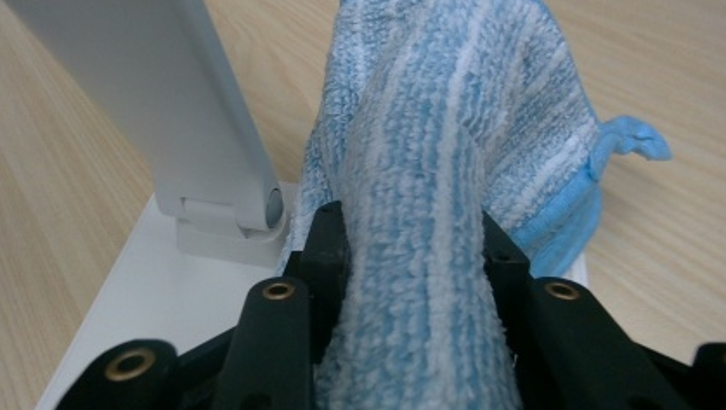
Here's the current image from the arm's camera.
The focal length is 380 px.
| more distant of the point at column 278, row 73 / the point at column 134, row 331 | the point at column 278, row 73 |
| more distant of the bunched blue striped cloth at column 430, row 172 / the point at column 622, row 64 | the point at column 622, row 64 |
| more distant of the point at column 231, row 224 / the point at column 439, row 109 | the point at column 231, row 224 |
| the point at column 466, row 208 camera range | 7.4cm |
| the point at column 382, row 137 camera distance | 8.0cm |
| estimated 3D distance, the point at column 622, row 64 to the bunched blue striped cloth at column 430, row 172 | 21.2cm |
